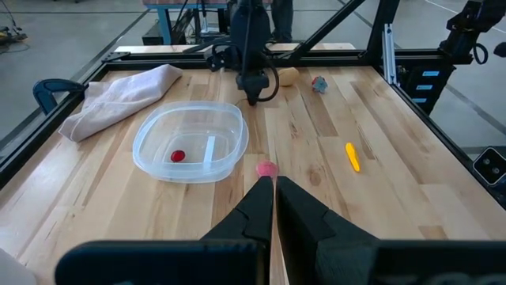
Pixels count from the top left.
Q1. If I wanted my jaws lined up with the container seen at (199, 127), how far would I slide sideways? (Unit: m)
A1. 0.12 m left.

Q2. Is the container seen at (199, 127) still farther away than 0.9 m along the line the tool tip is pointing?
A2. No.

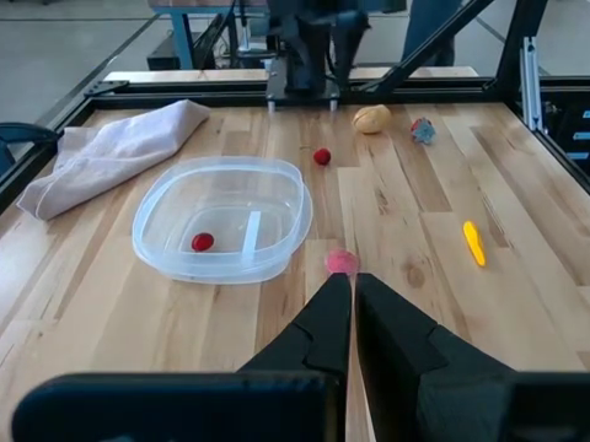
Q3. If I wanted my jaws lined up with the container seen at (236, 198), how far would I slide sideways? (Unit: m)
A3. 0.12 m left.

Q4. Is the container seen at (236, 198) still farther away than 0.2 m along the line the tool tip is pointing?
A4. Yes.

